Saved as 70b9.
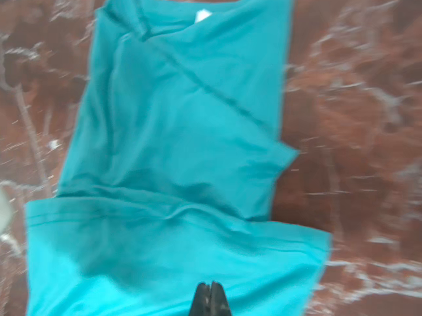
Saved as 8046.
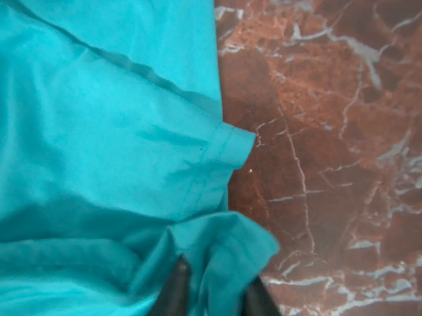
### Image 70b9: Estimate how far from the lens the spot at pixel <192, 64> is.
Approximately 20.1 centimeters

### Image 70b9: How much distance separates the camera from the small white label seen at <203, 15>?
Approximately 20.5 centimeters

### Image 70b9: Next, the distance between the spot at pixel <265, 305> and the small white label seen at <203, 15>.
Approximately 23.0 centimeters

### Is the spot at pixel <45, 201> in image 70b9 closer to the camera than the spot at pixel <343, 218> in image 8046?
No

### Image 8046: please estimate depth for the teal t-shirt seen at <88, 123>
Approximately 9.4 centimeters

